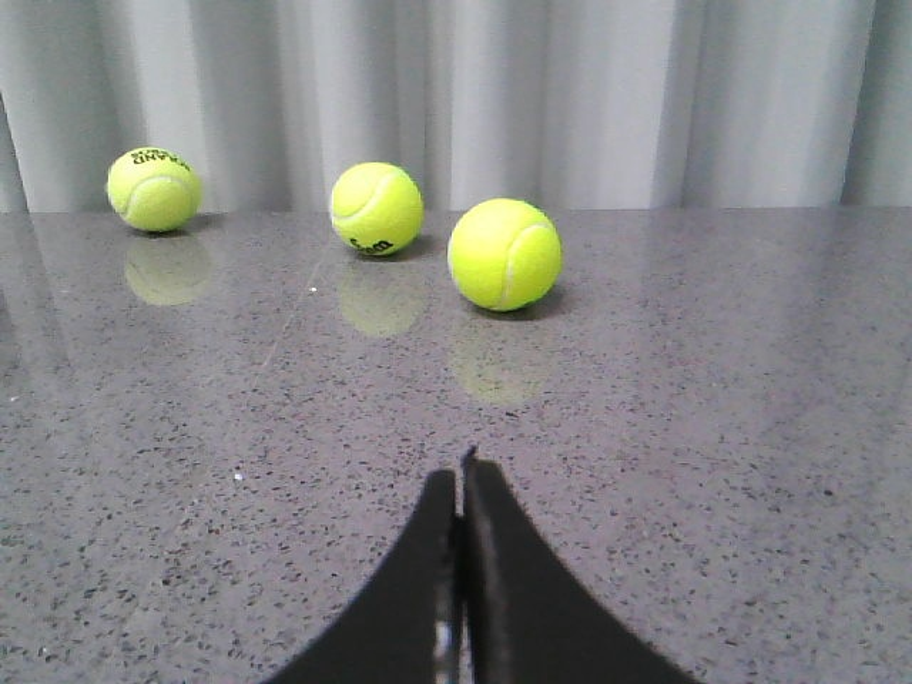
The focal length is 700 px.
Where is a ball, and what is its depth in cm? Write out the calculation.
Pixel: (505, 242)
Endpoints: (504, 198), (504, 311)
Apparent span = 311 - 198 = 113 px
Physical span ≈ 6.6 cm
Depth = focal length · physical span / apparent span = 700 · 6.6 / 113 = 40.9 cm
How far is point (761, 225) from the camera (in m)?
0.61
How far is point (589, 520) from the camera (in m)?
0.25
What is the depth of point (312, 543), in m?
0.24
